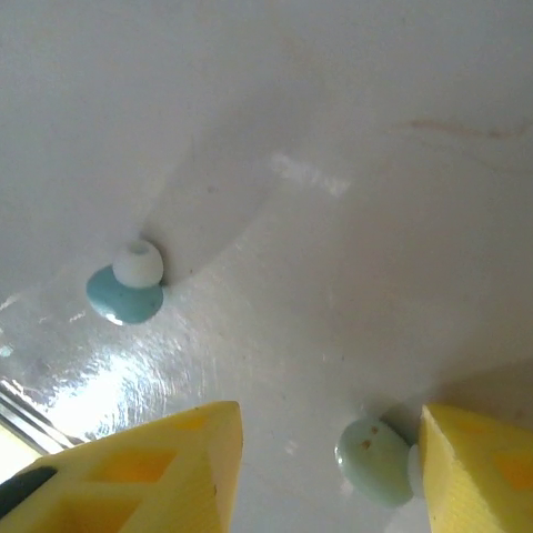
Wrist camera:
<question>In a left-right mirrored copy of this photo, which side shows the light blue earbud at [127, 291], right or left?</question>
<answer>right</answer>
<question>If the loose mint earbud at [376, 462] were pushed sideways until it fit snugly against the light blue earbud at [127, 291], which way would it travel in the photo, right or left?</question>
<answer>left</answer>
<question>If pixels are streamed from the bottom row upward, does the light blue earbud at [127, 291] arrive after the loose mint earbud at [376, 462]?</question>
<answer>yes</answer>
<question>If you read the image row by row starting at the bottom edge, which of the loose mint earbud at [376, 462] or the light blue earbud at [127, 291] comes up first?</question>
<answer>the loose mint earbud</answer>
